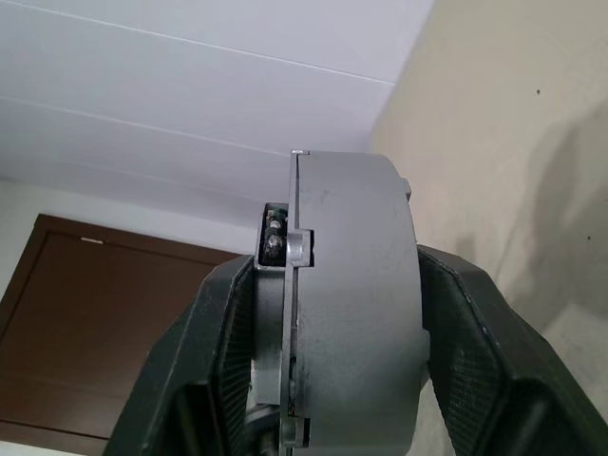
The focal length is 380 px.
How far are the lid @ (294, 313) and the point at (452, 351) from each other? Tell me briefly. Close to 3 centimetres.
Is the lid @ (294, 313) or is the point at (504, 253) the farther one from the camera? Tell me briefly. The point at (504, 253) is more distant.
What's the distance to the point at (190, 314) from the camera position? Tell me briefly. Roughly 7 centimetres.
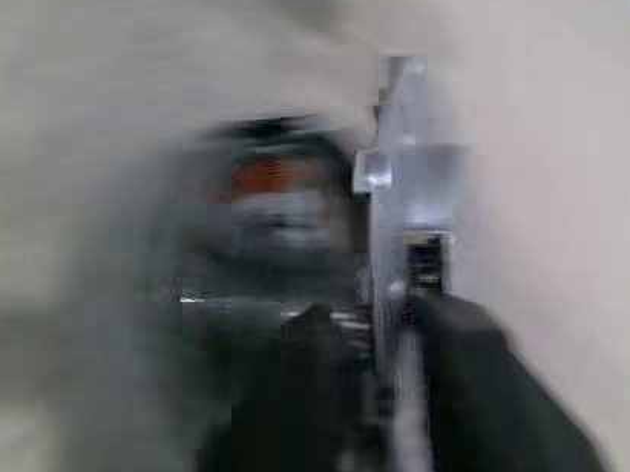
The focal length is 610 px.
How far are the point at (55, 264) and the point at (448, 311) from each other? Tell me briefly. Close to 9 centimetres.
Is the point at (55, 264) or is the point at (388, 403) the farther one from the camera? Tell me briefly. The point at (55, 264) is more distant.
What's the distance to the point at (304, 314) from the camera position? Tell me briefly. Roughly 9 centimetres.
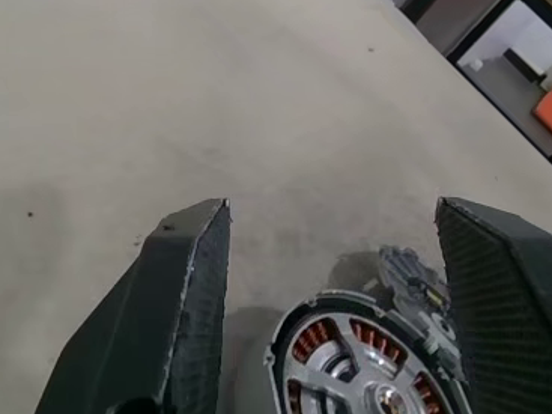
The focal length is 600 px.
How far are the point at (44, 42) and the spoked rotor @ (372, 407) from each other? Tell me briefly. Close to 21 centimetres.
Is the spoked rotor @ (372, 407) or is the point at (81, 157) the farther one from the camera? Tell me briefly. The point at (81, 157) is more distant.
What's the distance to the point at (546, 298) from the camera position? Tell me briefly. Roughly 7 centimetres.
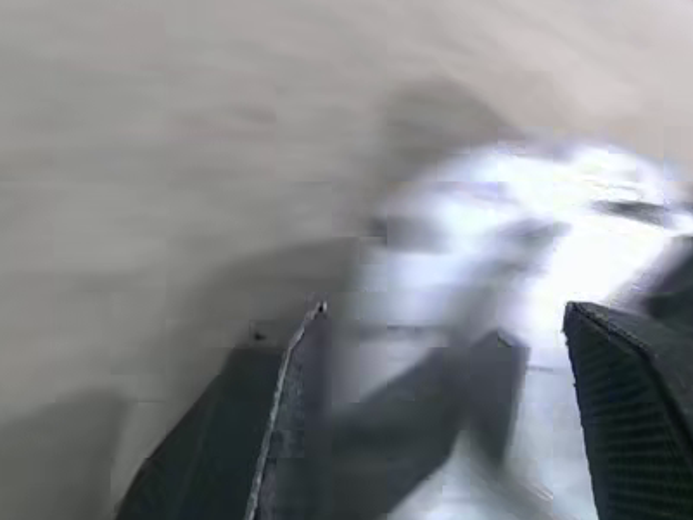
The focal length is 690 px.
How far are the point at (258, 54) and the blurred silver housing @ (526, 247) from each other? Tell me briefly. Close to 10 centimetres.
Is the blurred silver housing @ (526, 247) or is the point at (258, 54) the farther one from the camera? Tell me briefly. The point at (258, 54) is more distant.
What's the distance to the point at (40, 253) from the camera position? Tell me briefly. Roughly 13 centimetres.
